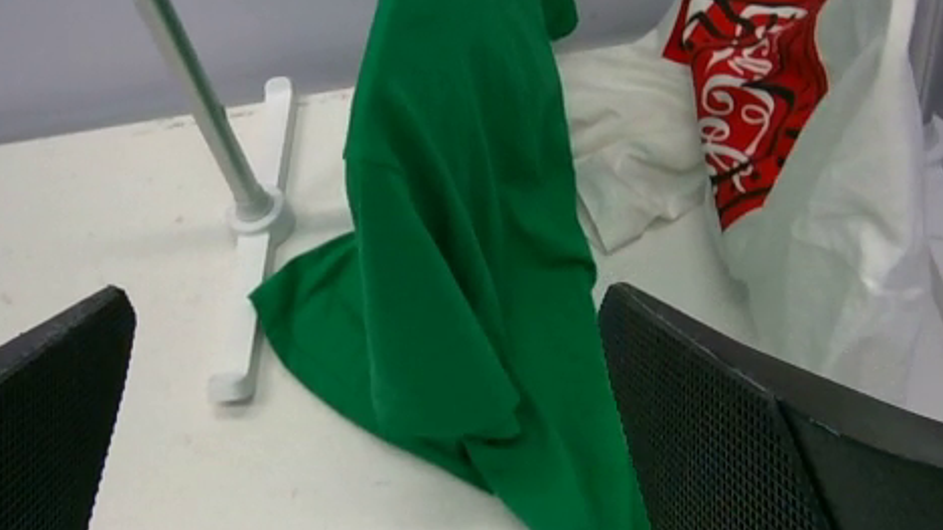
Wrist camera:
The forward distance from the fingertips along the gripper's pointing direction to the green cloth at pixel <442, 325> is 0.123 metres.
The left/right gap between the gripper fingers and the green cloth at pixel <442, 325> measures 0.036 metres to the right.
